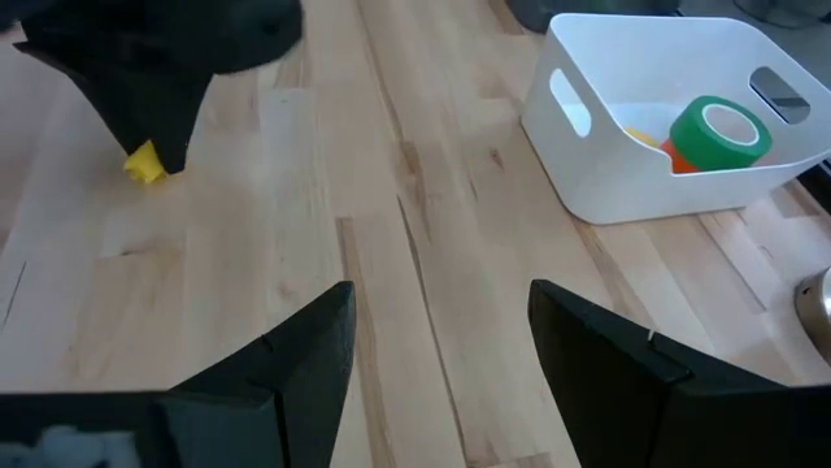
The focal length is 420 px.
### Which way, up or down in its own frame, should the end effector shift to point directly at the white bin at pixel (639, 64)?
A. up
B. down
A. up

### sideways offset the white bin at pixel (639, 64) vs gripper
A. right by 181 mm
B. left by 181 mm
A. right by 181 mm

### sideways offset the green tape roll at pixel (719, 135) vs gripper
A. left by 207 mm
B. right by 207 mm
B. right by 207 mm

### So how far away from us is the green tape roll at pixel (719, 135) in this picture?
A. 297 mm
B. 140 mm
A. 297 mm

